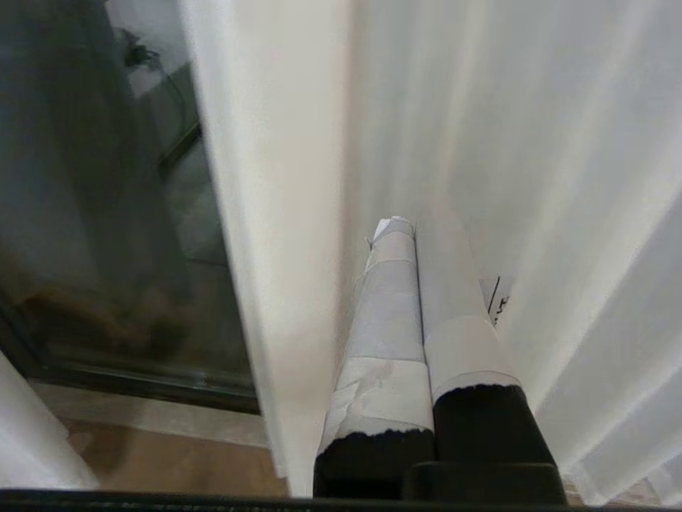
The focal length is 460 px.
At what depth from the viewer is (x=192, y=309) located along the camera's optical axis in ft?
3.39

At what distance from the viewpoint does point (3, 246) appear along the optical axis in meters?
0.97

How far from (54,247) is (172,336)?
326 mm

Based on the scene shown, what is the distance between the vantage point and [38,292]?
108.2 centimetres

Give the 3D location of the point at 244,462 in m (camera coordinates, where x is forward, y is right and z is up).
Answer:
(1.186, -0.247, -0.532)

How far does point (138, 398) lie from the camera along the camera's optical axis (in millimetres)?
1309

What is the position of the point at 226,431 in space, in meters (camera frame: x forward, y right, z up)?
(1.239, -0.306, -0.470)

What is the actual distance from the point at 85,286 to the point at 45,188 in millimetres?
271

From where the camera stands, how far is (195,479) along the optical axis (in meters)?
1.16

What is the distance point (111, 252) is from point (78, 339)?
0.42m

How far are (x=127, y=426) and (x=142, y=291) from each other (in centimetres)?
48.0

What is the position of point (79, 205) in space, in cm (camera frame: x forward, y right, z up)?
(84.3, -46.3, 8.9)

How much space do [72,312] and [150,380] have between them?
0.29 meters

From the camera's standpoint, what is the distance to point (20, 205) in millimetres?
880

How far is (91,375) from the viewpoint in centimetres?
130.8

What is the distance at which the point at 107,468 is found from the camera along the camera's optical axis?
1.19 metres

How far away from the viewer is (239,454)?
120.0 cm

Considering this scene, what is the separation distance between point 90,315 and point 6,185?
0.38 m
